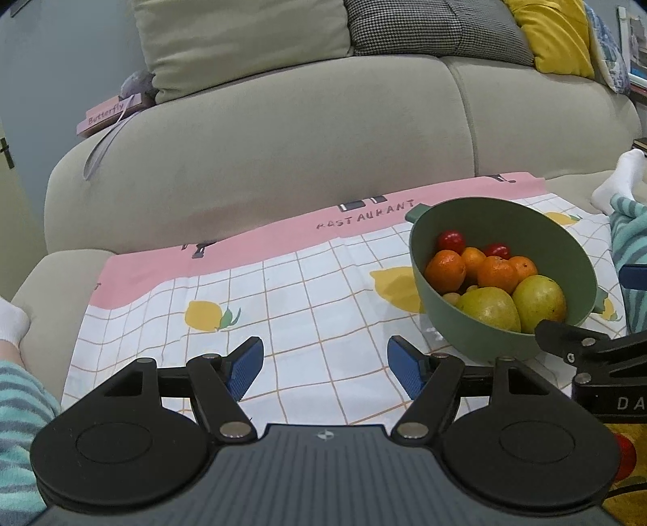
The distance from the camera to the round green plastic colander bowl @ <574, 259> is 24 centimeters.
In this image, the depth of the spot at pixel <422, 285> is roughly 24 centimeters.
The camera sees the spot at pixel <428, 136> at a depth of 52 centimeters.
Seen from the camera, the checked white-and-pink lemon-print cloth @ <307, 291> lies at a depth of 36 centimeters.
